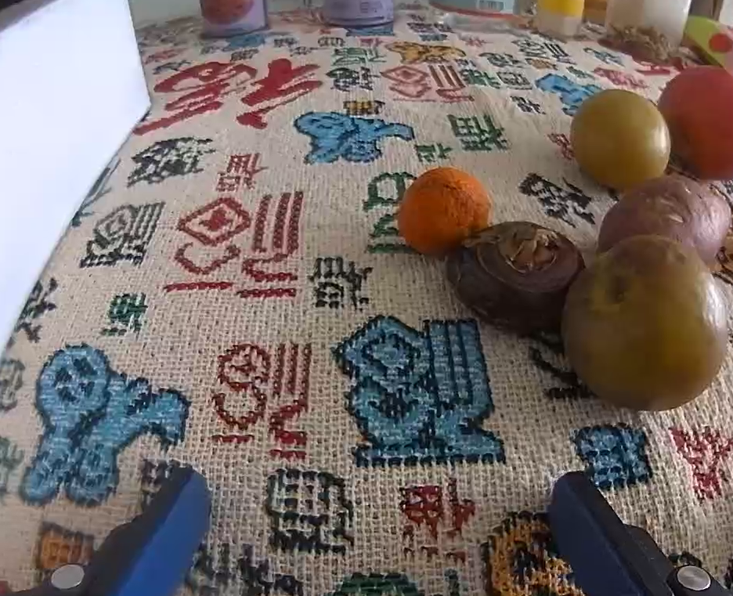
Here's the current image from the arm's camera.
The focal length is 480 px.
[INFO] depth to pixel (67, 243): 7.4 inches
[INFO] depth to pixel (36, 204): 6.6 inches
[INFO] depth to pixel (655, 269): 4.1 inches
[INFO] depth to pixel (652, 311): 4.0 inches
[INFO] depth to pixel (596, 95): 7.5 inches
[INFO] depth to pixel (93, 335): 5.9 inches
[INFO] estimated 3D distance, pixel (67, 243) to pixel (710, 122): 12.4 inches
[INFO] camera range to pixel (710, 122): 7.5 inches
